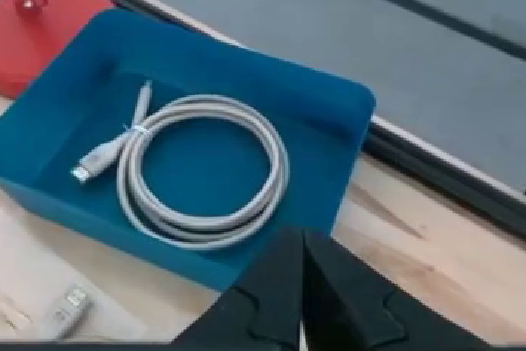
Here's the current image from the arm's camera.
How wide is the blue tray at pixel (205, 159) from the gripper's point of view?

26.6 centimeters.

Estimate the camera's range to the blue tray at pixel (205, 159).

41.8 centimeters.

